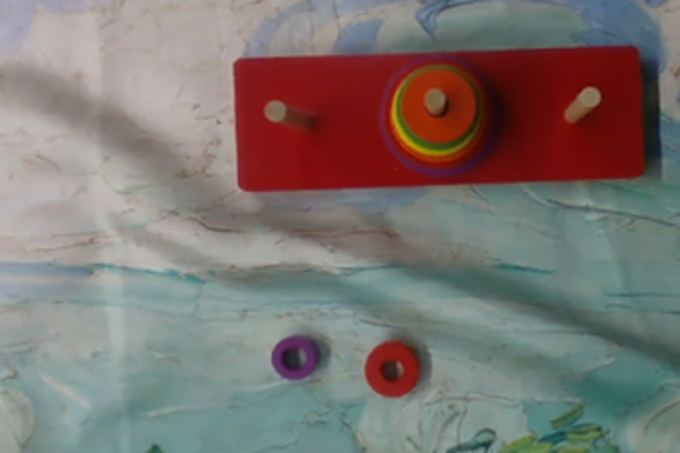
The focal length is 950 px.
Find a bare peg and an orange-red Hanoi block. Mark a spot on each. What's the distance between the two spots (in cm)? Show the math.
Bare peg: at (590, 95), depth ~ 36.5 cm
Orange-red Hanoi block: at (426, 116), depth ~ 38.1 cm
Difference in the image plane ~ 6.4 cm
Depth difference = 38.1 - 36.5 = 1.6 cm
Straight-line distance = sqrt(difference in the image plane**2 + depth difference**2) = sqrt(6.4**2 + 1.6**2) = 6.6 cm
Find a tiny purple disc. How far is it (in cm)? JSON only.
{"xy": [295, 344], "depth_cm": 42.3}
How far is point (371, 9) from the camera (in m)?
0.43
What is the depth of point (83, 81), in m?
0.43
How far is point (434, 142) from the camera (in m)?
0.39
